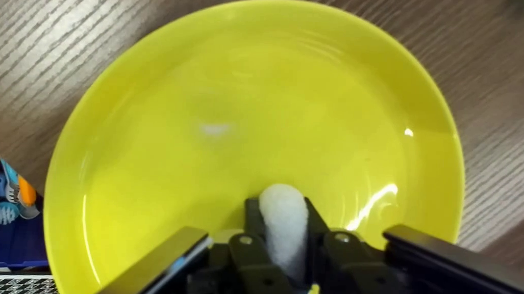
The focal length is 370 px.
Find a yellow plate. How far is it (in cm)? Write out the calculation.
Location: (215, 83)
Endpoints: (47, 174), (446, 103)
Apparent size = sqrt((446 - 47)**2 + (174 - 103)**2) = 405 px
Real size ~ 16.4 cm
Depth = focal length * real size / apparent size = 370 * 16.4 / 405 = 15.0 cm
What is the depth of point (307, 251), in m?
0.145
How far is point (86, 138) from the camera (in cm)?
15.4
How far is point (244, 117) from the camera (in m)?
0.165
